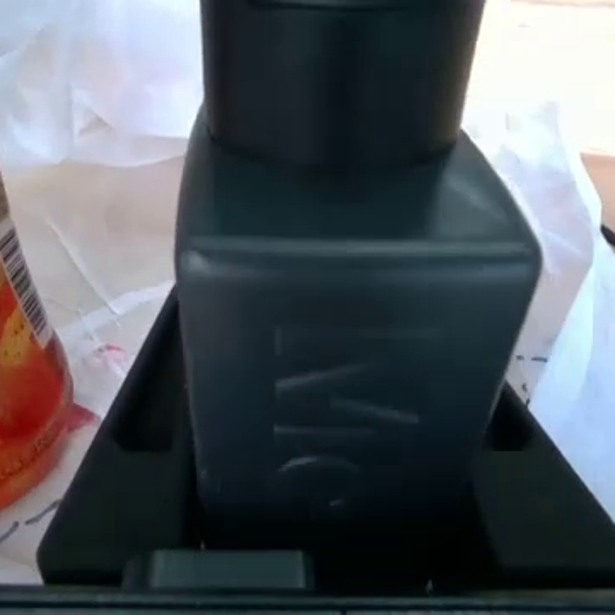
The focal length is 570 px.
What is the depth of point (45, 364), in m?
0.15
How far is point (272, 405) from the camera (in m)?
0.06
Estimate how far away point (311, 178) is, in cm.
6.2
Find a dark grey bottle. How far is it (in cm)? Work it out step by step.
Pixel: (361, 253)
Opposite edges: (176, 273), (538, 273)
Size in pixels = 538 - 176 = 362 px
Actual size ≈ 3.5 cm
Depth = focal length * actual size / size in pixels = 570 * 3.5 / 362 = 5.5 cm
